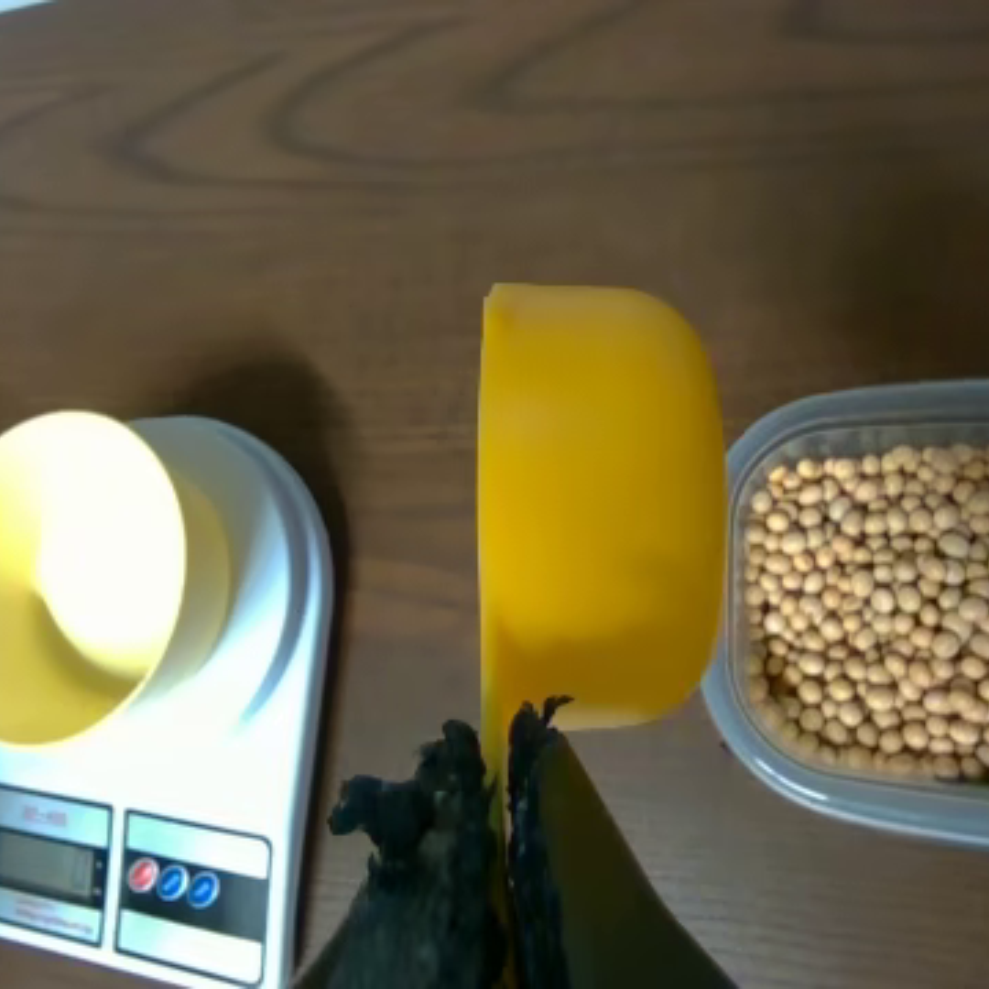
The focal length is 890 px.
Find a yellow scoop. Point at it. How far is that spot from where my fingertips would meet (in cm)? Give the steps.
Where the fingertips would meet: pixel (470, 817), depth ≈ 9.5 cm
Yellow scoop: pixel (600, 498), depth ≈ 10.5 cm
Forward = object depth − fingertip depth = 10.5 − 9.5 = 1.0 cm
Right of the fingertips ≈ 1.5 cm
Down from the fingertips ≈ -3.4 cm
Total distance = √(forward² + right² + down²) = √(1.0² + 1.5² + (-3.4)²) = 3.8 cm
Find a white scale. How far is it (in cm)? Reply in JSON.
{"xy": [135, 855], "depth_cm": 35.0}
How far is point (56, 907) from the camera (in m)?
0.36
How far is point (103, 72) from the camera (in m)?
0.48
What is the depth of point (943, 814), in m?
0.22
